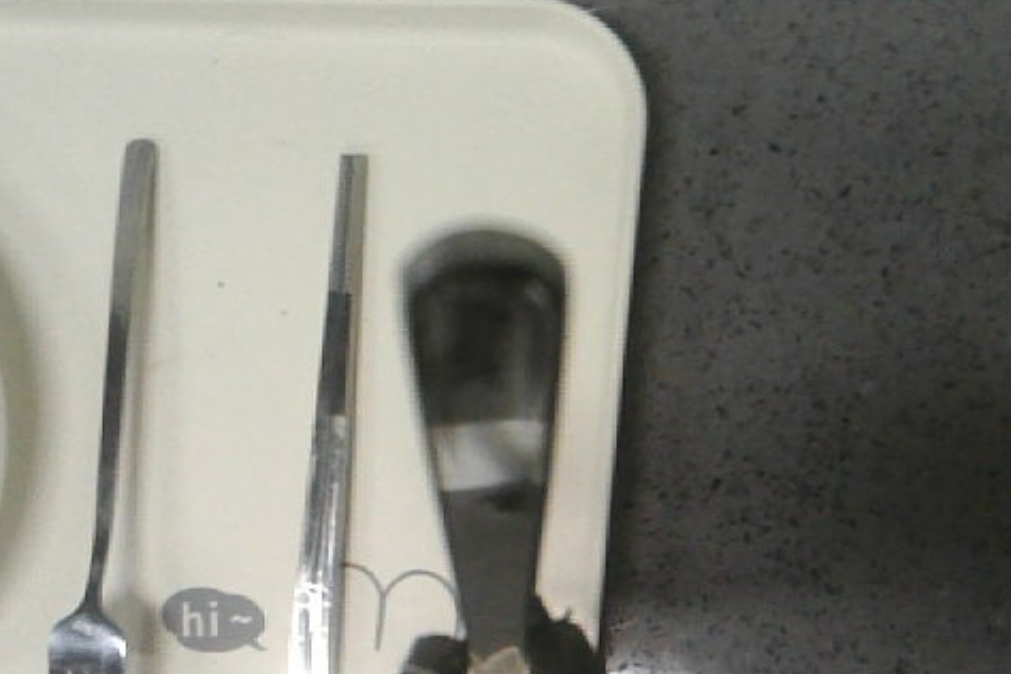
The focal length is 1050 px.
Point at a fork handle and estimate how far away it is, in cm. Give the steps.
Pixel: (141, 154)
Edges: (96, 603), (142, 138)
Size in pixels = √((142 − 96)² + (603 − 138)²) = 467 px
True size ≈ 13.8 cm
Depth = focal length × true size ÷ size in pixels = 1050 × 13.8 ÷ 467 = 31.0 cm
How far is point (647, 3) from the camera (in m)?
0.29
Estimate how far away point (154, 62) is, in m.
0.32
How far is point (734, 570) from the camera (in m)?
0.28
